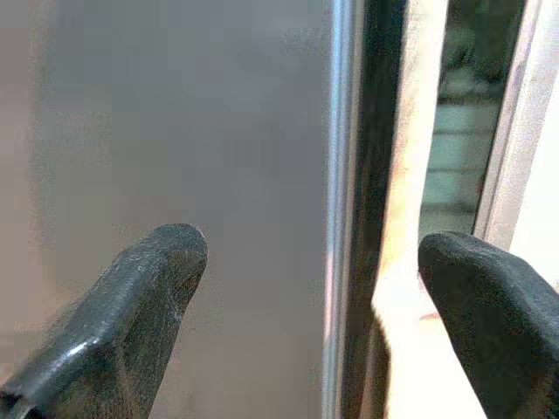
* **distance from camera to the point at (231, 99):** 14cm
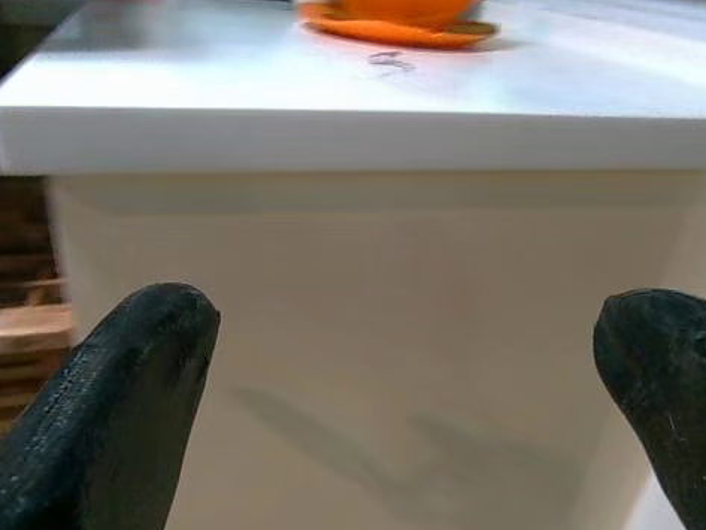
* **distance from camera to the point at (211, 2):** 75cm
